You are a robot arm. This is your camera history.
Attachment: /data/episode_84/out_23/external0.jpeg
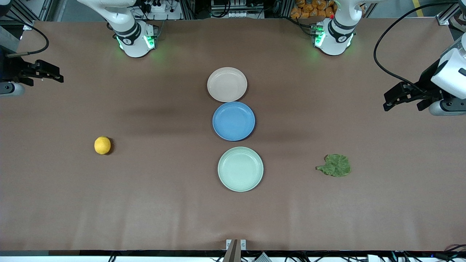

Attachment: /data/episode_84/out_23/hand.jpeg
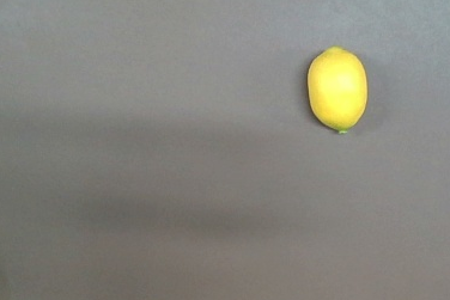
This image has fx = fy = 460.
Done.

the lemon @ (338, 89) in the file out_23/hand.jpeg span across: 6.3 cm
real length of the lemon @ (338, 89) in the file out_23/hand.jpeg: 8.9 cm
